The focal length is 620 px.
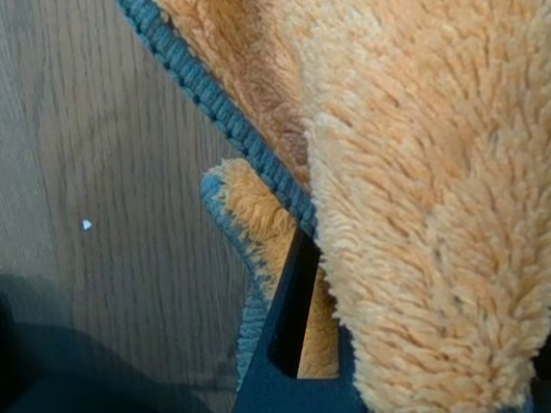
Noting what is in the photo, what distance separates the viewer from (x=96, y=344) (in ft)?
1.805

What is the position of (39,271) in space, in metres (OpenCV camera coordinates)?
(-0.188, 0.052, 0.526)

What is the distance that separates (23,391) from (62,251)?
0.154 meters

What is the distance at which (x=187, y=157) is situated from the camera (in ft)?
1.503

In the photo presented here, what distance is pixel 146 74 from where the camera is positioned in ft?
1.430

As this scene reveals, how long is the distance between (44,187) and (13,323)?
5.44 inches

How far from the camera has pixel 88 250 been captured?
0.509 meters

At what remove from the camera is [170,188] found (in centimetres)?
47.2

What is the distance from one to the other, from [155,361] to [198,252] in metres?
0.120

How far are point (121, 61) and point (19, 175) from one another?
0.126 meters

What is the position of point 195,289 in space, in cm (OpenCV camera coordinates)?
(-6.3, 6.6, 50.9)

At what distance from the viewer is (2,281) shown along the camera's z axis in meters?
0.536

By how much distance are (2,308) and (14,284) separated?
0.097 feet

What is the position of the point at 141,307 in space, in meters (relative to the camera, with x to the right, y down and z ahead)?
(-0.108, 0.082, 0.526)

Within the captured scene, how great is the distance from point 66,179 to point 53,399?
177 millimetres

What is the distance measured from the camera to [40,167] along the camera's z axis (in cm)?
48.3

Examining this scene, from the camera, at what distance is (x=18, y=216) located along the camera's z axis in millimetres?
506

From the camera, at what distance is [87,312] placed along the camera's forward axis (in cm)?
53.7
